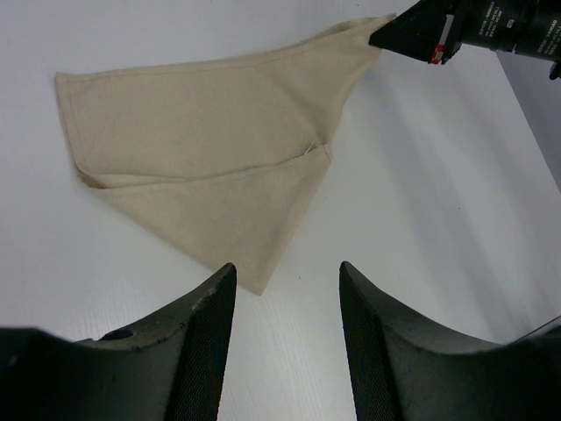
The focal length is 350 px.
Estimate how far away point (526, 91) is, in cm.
68.3
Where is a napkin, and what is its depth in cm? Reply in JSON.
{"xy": [211, 141], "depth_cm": 45.3}
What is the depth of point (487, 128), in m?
0.627
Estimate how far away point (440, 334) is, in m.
0.067
